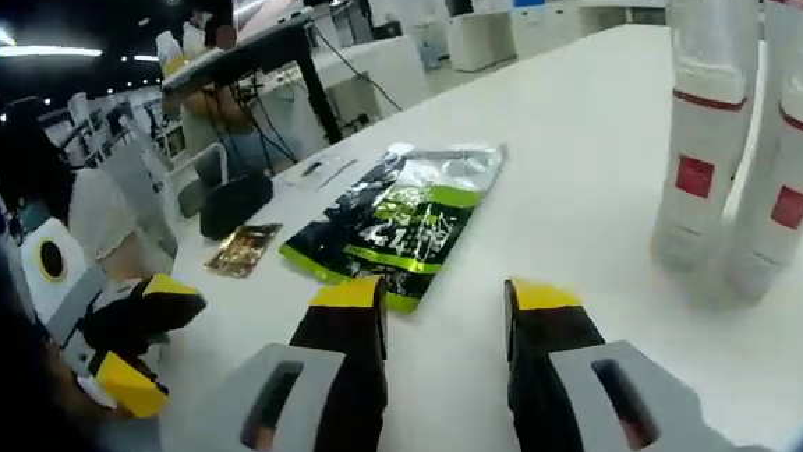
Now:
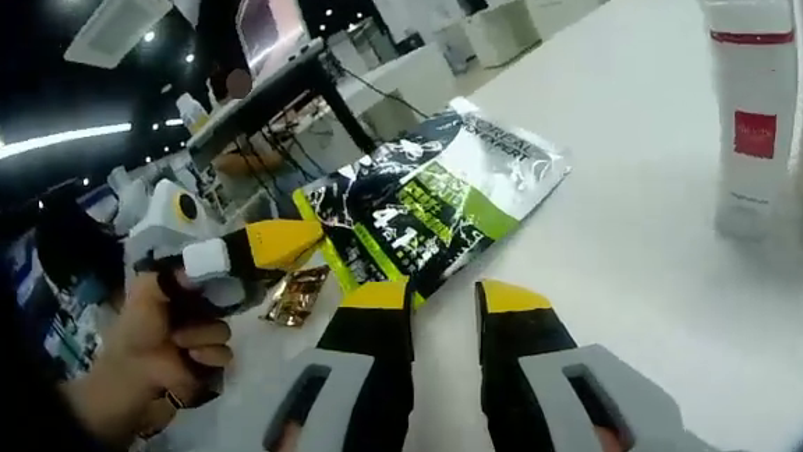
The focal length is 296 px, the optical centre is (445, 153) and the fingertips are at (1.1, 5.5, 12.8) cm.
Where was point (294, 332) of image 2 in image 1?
[238, 283]
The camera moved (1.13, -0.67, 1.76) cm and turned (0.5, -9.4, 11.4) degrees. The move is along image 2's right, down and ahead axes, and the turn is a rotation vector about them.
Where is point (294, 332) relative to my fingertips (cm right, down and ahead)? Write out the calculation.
Match in image 1: (238, 283)
Lens distortion: too large to triangulate
Estimated depth ~ 17.3 cm
Right of the camera ~ -11.5 cm
Down from the camera ~ 13.6 cm
From the fingertips = (right, down, depth) - fingertips = (-11.5, 13.6, 17.3) - (1.1, 5.5, 12.8) = (-12.6, 8.1, 4.5) cm
Between the fingers? no
